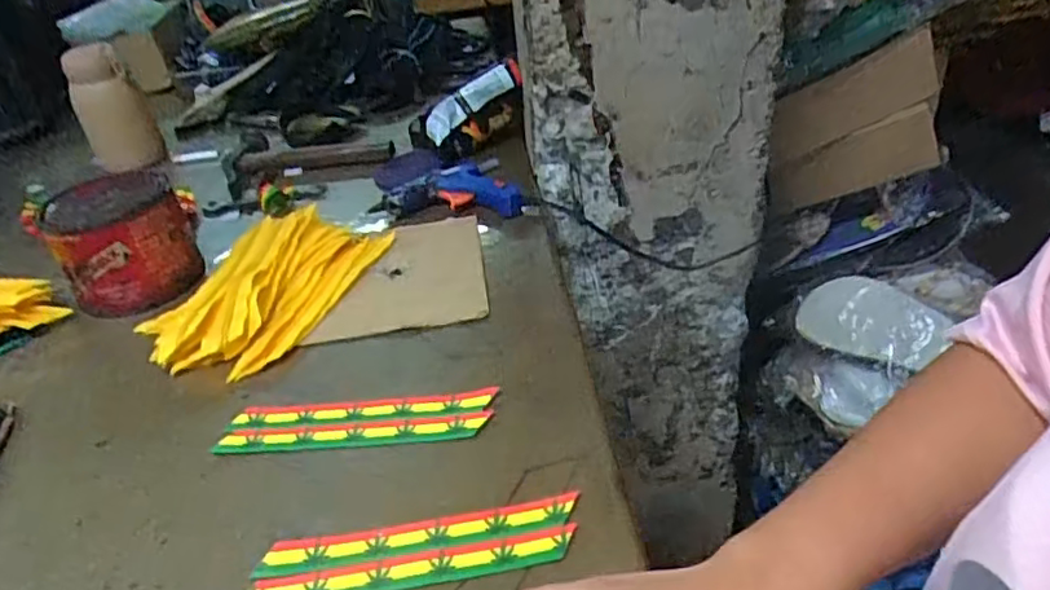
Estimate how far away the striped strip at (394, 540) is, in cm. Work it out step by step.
Edge pixels: (259, 563), (574, 509)
Actual size ≈ 17.4 cm
Apparent size = sqrt((574 - 259)^2 + (563 - 509)^2) = 320 px
Focal length ≈ 720 px
Depth = focal length * actual size / apparent size = 720 * 17.4 / 320 = 39.1 cm
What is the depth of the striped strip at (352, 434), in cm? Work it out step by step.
Edge pixels: (213, 445), (485, 424)
Actual size ≈ 17.4 cm
Apparent size = sqrt((485 - 213)^2 + (445 - 424)^2) = 273 px
Depth = focal length * actual size / apparent size = 720 * 17.4 / 273 = 45.9 cm
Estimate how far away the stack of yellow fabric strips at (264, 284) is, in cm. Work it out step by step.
Edge pixels: (134, 331), (395, 235)
Actual size ≈ 22.7 cm
Apparent size = sqrt((395 - 134)^2 + (331 - 235)^2) = 278 px
Depth = focal length * actual size / apparent size = 720 * 22.7 / 278 = 58.8 cm
